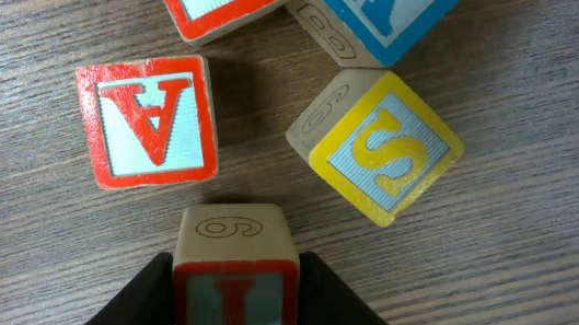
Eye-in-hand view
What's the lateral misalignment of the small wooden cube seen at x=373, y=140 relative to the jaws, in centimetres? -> 3.4cm to the right, roughly.
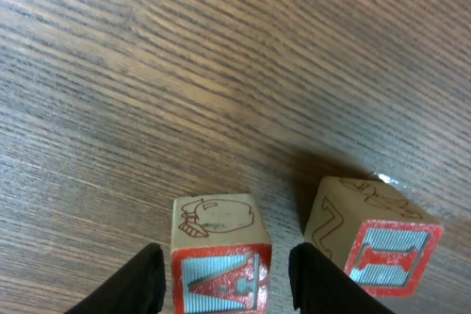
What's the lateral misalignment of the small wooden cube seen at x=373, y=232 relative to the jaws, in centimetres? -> 4.5cm to the right, roughly.
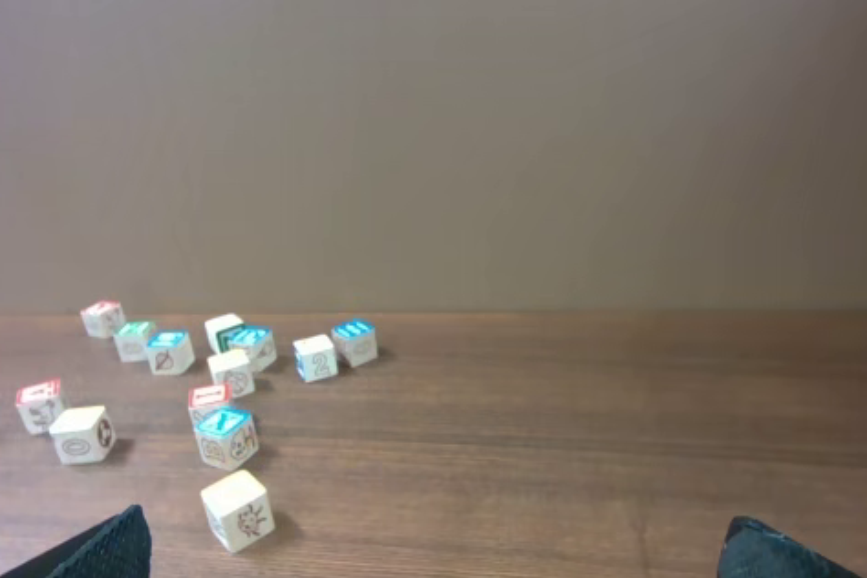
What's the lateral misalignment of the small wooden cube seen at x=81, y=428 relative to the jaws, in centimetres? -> 25.8cm to the left, roughly.
